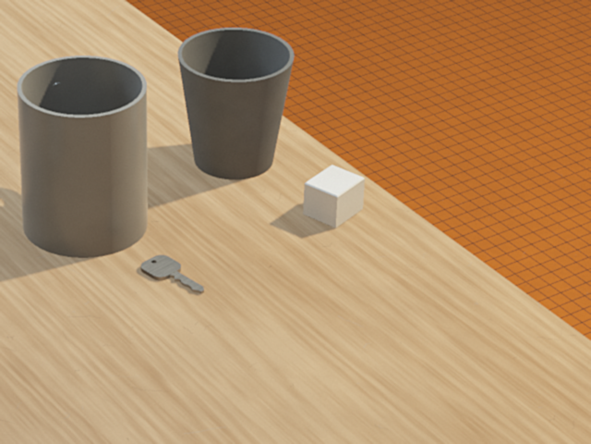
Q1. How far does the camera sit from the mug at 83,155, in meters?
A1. 1.44 metres

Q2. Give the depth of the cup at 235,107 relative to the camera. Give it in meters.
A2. 1.53 metres

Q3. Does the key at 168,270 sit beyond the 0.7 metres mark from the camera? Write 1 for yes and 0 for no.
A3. 1

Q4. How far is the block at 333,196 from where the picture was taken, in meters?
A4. 1.51 metres

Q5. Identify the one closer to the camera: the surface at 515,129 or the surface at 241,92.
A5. the surface at 241,92

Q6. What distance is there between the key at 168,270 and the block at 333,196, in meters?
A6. 0.14 metres

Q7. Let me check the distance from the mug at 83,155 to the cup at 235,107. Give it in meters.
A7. 0.15 metres

